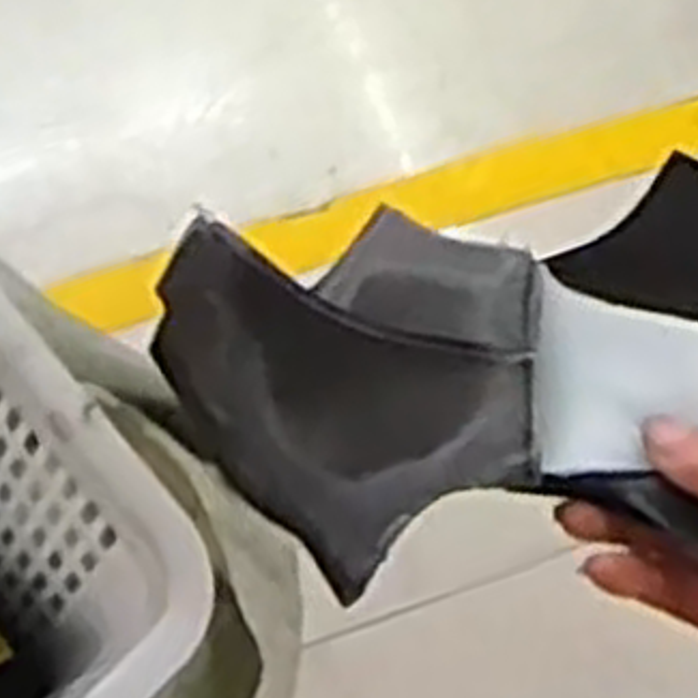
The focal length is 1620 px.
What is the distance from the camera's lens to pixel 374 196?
1.390m

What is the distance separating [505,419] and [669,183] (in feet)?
0.367

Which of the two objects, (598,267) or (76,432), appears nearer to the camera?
(598,267)

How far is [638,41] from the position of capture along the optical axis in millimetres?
1466

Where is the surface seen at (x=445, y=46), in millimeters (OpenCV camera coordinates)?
(88, -277, 1480)

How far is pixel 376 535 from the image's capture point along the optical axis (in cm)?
57.5

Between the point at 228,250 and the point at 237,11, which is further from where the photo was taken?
the point at 237,11

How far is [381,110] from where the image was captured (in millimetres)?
1442

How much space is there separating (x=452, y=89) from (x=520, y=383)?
91.8cm

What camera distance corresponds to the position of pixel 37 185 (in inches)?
54.28

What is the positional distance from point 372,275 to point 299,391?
6.1 cm

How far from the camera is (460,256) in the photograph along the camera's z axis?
0.612 meters

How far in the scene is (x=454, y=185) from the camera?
1.412m

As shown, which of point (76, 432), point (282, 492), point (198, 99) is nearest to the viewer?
point (282, 492)

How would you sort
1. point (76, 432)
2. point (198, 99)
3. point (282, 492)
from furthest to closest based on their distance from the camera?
point (198, 99) → point (76, 432) → point (282, 492)

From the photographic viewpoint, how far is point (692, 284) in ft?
1.944

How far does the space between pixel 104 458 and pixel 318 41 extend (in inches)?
33.65

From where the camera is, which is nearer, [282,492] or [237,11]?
[282,492]

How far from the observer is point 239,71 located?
145.8 centimetres

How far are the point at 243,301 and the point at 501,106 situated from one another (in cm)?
89.2

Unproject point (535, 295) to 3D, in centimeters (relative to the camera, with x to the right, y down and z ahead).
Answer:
(6.8, -2.0, 59.9)

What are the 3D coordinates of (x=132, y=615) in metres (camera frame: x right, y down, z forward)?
(-0.098, 0.119, 0.733)

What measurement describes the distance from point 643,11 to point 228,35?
0.378 meters
